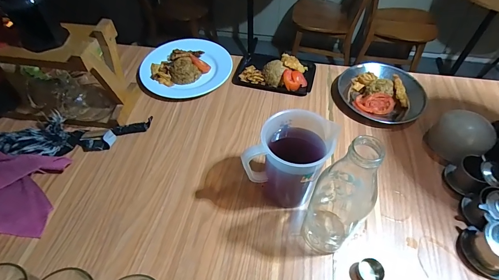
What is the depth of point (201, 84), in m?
0.788
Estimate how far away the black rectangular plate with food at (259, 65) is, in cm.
80.0
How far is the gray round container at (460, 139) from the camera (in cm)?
63.5
